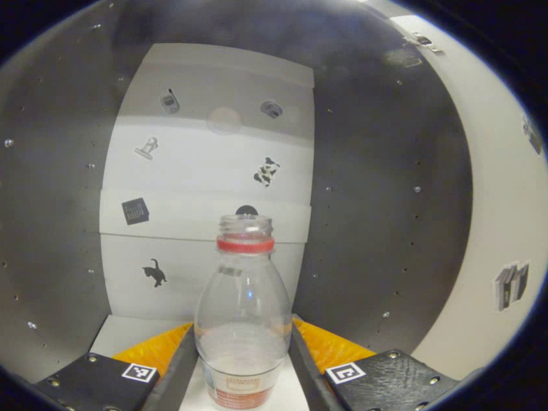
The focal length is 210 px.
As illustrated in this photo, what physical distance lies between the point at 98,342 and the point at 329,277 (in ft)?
1.260

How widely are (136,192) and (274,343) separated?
303 mm

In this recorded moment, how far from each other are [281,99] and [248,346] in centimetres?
43.9

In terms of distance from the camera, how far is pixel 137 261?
27.3cm

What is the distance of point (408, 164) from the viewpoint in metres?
0.204

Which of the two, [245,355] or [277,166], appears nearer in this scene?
[245,355]

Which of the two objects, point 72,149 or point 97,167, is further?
point 97,167

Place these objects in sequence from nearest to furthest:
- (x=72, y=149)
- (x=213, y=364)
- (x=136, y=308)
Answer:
(x=213, y=364) → (x=72, y=149) → (x=136, y=308)

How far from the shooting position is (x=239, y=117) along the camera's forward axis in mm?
341

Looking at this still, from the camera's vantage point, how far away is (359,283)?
9.89 inches

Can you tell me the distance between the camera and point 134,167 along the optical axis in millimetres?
271

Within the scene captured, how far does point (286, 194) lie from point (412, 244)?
23.5cm

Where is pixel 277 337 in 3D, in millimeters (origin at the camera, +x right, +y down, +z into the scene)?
(5, 83, 95)

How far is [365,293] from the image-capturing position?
236 millimetres

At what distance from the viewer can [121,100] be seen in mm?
247

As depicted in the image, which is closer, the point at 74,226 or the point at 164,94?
the point at 74,226

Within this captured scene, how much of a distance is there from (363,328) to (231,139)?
15.23 inches

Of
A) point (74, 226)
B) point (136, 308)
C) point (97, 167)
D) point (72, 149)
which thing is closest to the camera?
point (72, 149)

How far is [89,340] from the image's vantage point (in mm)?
135

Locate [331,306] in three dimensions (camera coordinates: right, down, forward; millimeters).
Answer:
(98, 179, 289)

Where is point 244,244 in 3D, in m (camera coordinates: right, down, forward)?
(-0.013, 0.021, 0.095)

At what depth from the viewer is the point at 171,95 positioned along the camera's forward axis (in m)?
0.292

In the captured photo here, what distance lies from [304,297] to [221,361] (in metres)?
0.307
